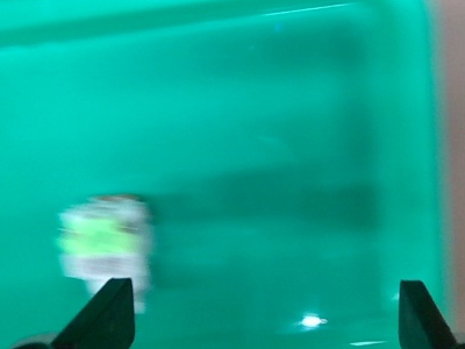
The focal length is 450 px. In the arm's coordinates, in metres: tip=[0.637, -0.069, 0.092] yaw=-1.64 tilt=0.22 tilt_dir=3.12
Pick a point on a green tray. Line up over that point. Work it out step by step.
Green tray: pixel (258, 97)
Where the gripper would land: (276, 176)
Gap right in the picture ≈ -0.007 m
Gap up in the picture ≈ 0.048 m
Picture right, in the arm's axes = (cos(yaw), sin(yaw)) = (cos(-1.64), sin(-1.64)) = (-0.069, -0.998)
Picture up, in the arm's axes = (-sin(yaw), cos(yaw)) = (0.998, -0.069)
Move = gap right × picture right + gap up × picture up = -0.007 × (-0.069, -0.998) + 0.048 × (0.998, -0.069) = (0.048, 0.004) m
New position = tip + move = (0.637, -0.069) + (0.048, 0.004) = (0.685, -0.065) m
Distance to move = √(0.048² + 0.004²) = 0.048 m
Lined up before moving (within 0.02 m)? 0.048 ≥ 0.02, so no
